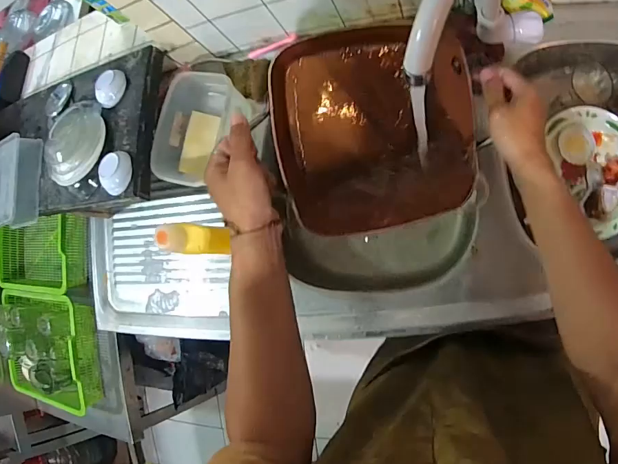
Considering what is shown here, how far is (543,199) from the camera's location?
0.381 metres

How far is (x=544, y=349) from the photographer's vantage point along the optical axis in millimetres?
494

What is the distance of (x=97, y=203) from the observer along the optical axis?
0.650 metres

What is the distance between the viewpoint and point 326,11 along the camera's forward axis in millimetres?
612

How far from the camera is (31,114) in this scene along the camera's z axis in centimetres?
74.4

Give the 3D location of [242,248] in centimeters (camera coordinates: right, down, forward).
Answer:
(-6.3, 1.6, 40.1)

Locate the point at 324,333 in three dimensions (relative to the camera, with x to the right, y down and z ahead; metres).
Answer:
(0.022, 0.157, 0.643)

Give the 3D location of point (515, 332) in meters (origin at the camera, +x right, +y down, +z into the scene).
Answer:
(0.288, 0.151, 0.545)

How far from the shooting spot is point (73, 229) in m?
1.041

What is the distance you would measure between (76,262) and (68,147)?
1.699 ft

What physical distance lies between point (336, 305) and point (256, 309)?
282 millimetres

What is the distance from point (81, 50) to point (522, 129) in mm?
866

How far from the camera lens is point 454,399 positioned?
13.89 inches

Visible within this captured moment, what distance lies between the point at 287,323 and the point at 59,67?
811 mm

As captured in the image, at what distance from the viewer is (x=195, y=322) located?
737 millimetres

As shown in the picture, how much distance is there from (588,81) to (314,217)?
1.800 ft

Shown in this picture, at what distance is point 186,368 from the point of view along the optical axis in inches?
33.59

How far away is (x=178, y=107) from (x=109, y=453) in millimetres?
1573
